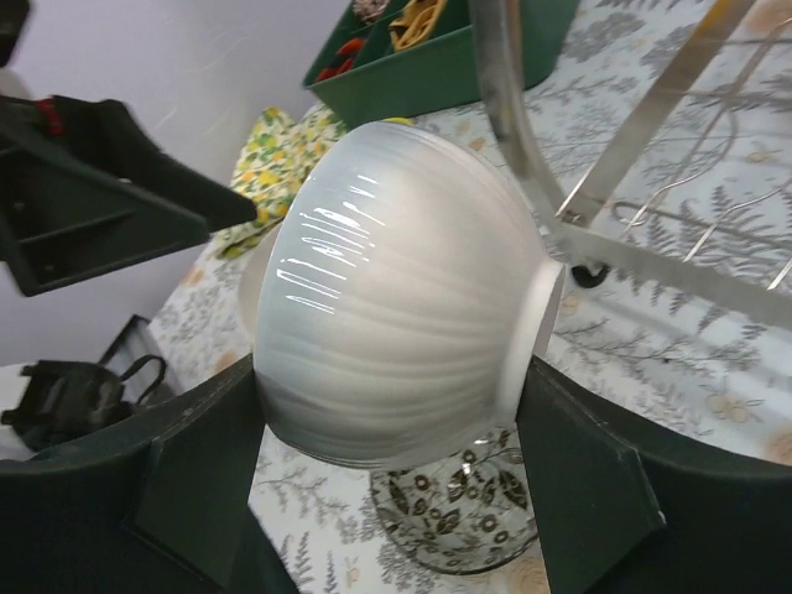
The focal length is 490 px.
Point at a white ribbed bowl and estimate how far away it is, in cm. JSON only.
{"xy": [411, 290], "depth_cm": 11.7}
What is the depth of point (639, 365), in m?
0.276
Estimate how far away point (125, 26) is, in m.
0.637
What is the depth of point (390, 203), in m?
0.120
